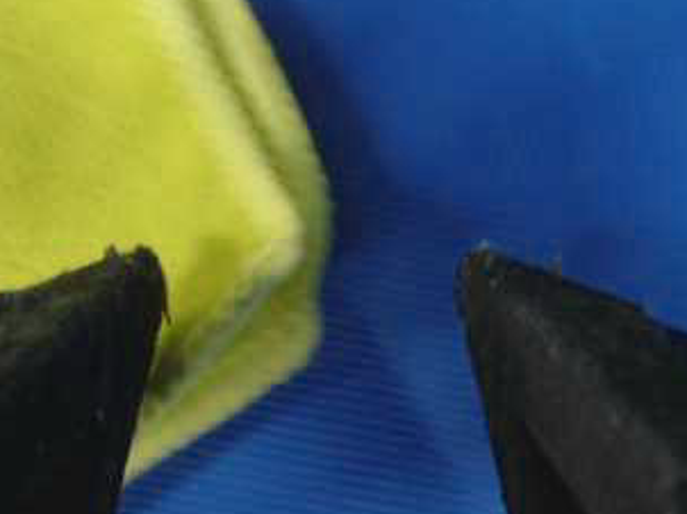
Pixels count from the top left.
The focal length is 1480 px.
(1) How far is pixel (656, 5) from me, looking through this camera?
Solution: It's about 18.2 centimeters away.
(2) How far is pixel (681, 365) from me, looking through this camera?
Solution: It's about 10.5 centimeters away.
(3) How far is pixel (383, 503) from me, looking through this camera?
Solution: It's about 17.8 centimeters away.
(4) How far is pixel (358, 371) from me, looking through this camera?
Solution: It's about 18.0 centimeters away.
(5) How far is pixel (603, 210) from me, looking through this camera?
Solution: It's about 18.0 centimeters away.
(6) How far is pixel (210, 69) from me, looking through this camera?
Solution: It's about 17.6 centimeters away.
